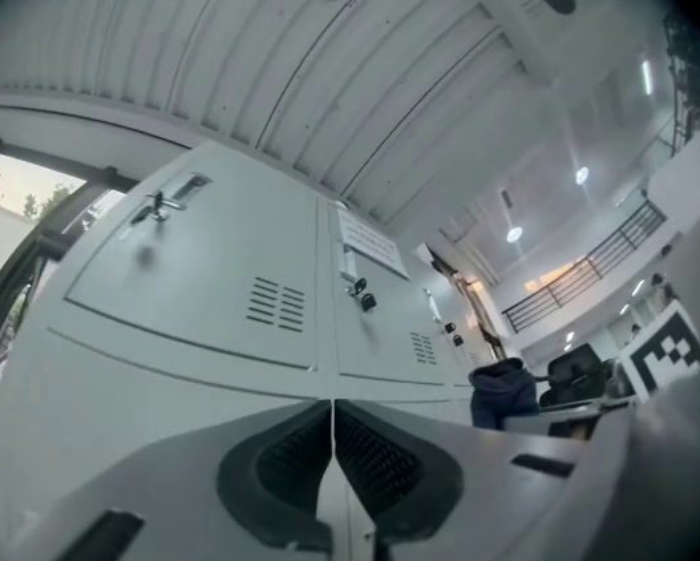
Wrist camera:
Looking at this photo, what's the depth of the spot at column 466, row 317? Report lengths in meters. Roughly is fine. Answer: roughly 0.71 meters
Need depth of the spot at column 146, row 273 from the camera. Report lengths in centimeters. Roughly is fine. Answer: roughly 14 centimeters
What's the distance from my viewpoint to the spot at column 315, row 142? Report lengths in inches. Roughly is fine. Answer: roughly 50 inches
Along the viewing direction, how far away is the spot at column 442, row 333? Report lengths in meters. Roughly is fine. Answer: roughly 0.47 meters
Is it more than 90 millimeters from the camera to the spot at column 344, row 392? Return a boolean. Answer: true
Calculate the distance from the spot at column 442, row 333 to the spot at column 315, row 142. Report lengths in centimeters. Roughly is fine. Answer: roughly 143 centimeters
